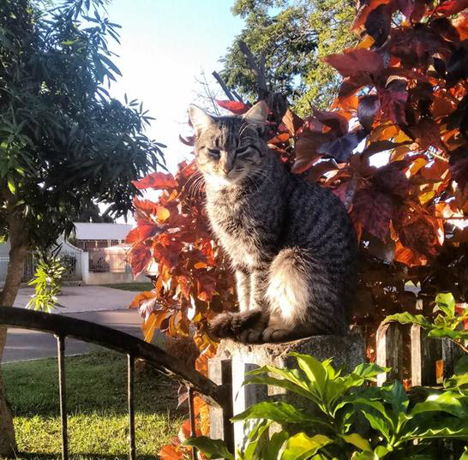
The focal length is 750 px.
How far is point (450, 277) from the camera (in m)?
1.362
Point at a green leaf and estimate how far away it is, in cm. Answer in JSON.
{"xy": [278, 414], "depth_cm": 111.4}
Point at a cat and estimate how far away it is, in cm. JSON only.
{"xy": [273, 235], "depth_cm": 139.1}
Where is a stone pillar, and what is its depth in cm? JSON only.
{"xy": [279, 358], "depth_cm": 120.1}
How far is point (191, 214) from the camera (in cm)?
143.8
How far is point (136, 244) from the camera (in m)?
1.379
